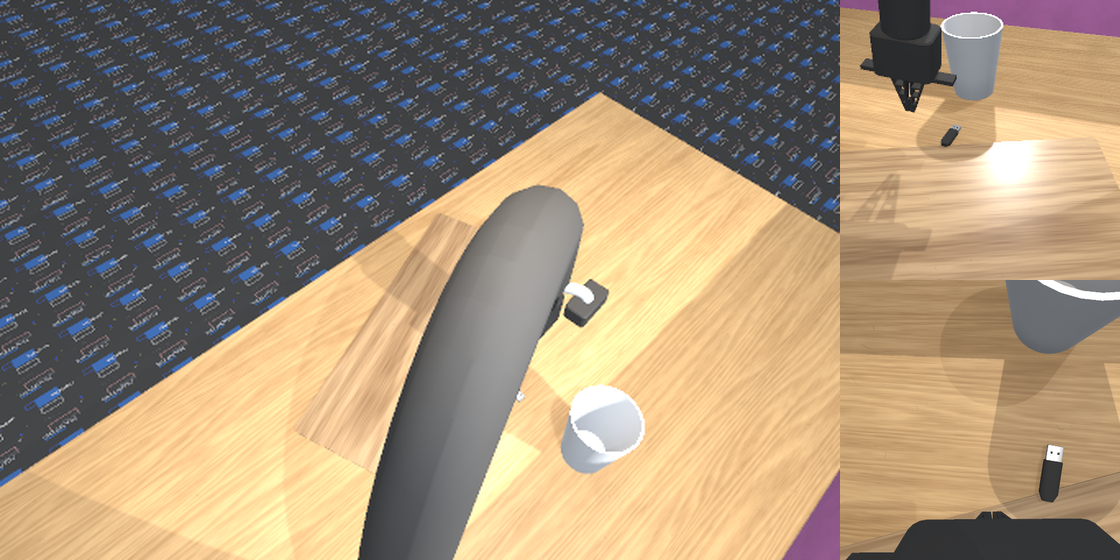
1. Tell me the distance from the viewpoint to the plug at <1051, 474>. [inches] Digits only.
7.5
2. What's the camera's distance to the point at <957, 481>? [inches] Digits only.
8.1
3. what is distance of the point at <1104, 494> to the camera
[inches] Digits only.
7.7
